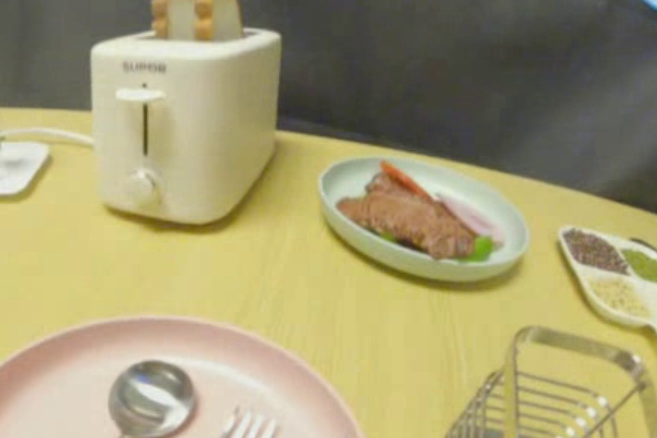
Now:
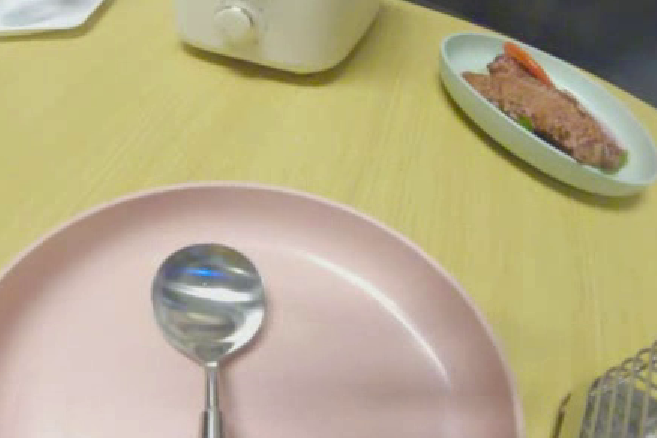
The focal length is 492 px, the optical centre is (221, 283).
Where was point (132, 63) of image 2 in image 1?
[66, 223]
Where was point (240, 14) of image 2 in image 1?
[144, 179]
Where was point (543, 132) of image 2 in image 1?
[403, 240]
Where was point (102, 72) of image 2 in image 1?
[42, 232]
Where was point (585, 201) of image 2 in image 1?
[453, 289]
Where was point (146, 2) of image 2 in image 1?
[77, 162]
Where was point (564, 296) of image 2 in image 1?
[431, 370]
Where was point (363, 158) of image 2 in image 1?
[250, 287]
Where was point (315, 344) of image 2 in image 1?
[211, 430]
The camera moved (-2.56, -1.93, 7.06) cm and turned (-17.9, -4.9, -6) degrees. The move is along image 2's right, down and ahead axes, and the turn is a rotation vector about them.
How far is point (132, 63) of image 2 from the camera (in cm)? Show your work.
In image 1: (66, 223)
Lens distortion: too large to triangulate
Depth by eye ≈ 32.1 cm
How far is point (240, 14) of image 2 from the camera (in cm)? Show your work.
In image 1: (144, 179)
Lens distortion: too large to triangulate
Depth by eye ≈ 26.7 cm
